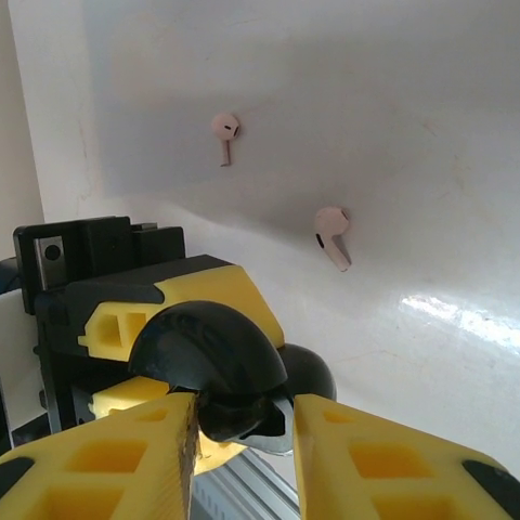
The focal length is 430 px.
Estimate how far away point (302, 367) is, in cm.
10.7
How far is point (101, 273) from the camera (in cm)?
17.3
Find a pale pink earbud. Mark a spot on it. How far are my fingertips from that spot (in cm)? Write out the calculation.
Where the fingertips would meet: pixel (245, 412), depth ~ 9.4 cm
Pale pink earbud: pixel (332, 222), depth ~ 20.8 cm
Ahead = object depth - fingertip depth = 20.8 - 9.4 = 11.4 cm
Right of the fingertips ~ 4.4 cm
Down from the fingertips ~ -5.2 cm
Total distance = sqrt(ahead**2 + right**2 + down**2) = sqrt(11.4**2 + 4.4**2 + (-5.2)**2) = 13.3 cm
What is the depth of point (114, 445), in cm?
7.1
